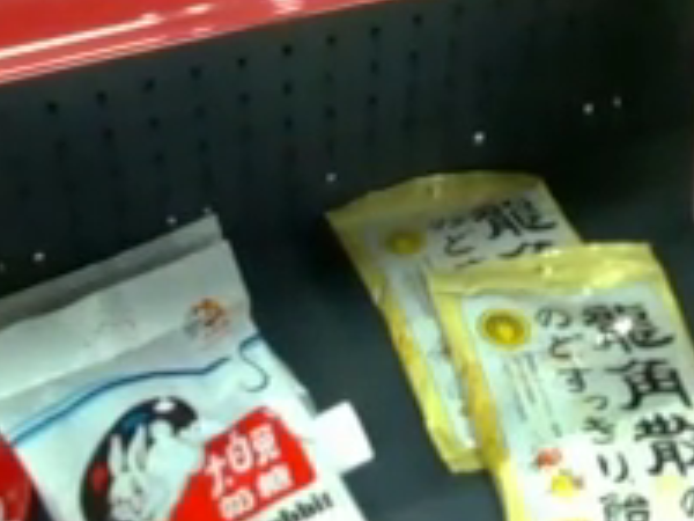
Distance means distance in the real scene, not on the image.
Query: Work out how far pixel (341, 331) is from pixel (393, 317). Tell me briefly.
Result: Estimated: 2.9 centimeters.
Query: Checking: how far is pixel (626, 234) from my camera right now? Tell me briefly.
Result: Estimated at 64.9 centimeters.
Query: How far does pixel (185, 505) sit from pixel (626, 234)? Tell me briefly.
Result: My estimate is 30.1 centimeters.
Query: Find the distance between pixel (123, 234) and pixel (43, 32). Tell me briefly.
Result: I get 45.2 centimeters.
